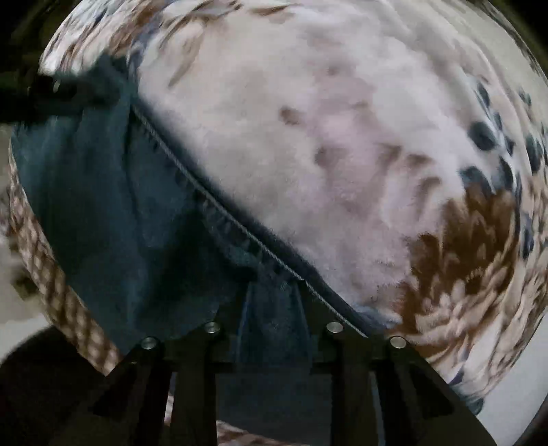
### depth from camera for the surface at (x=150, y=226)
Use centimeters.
11.3

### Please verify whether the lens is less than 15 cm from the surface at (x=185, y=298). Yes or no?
yes

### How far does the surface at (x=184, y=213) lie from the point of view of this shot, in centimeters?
11.0

